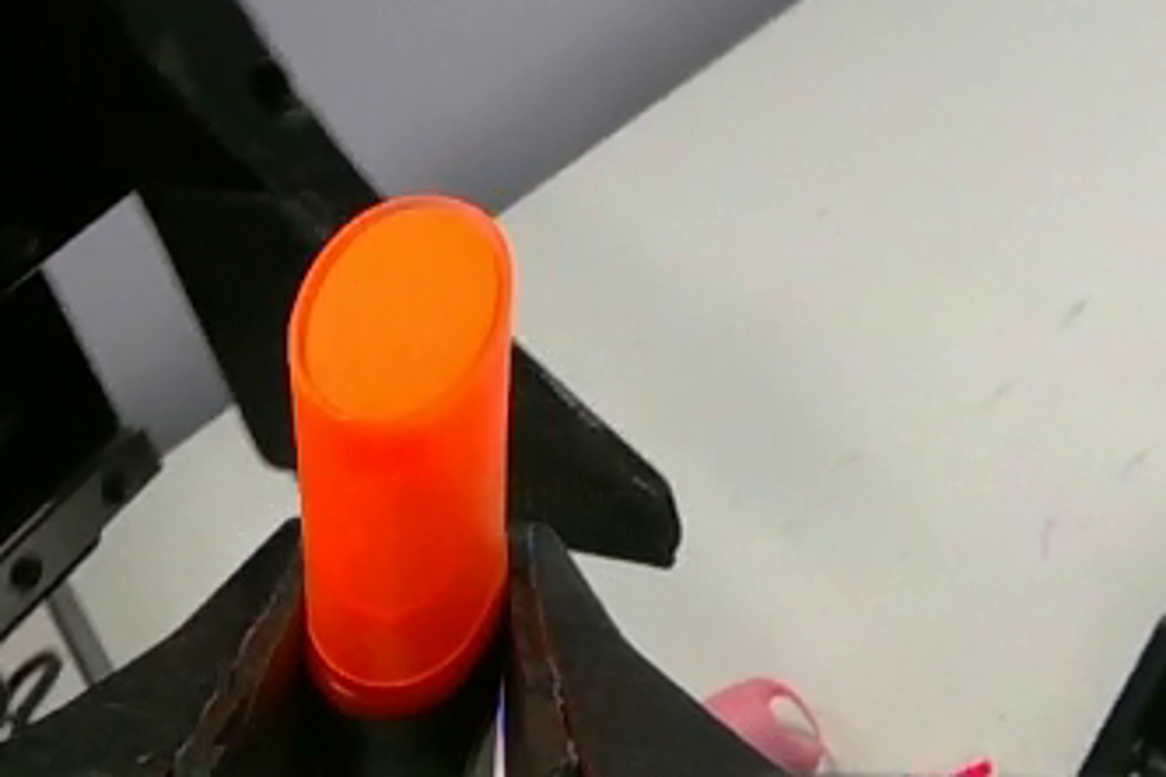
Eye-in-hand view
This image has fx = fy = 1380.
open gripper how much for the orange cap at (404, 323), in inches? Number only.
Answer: 0.7
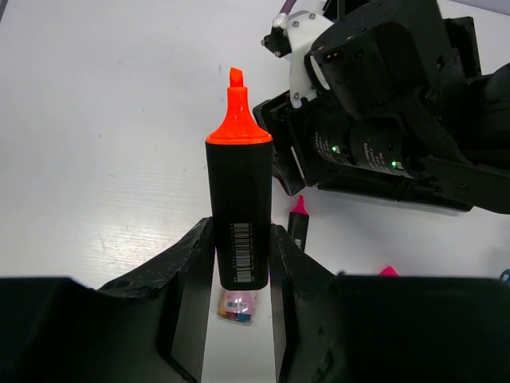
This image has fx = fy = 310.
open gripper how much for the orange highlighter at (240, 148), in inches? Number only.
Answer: 1.0
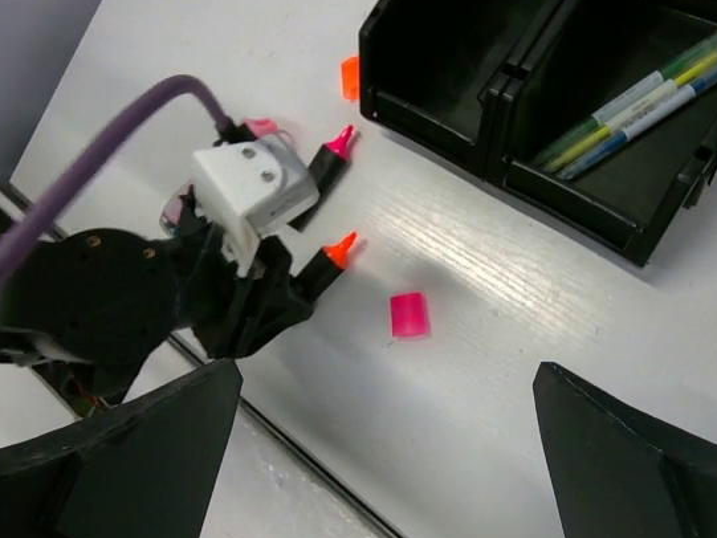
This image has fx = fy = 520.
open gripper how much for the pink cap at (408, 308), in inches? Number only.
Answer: 1.1
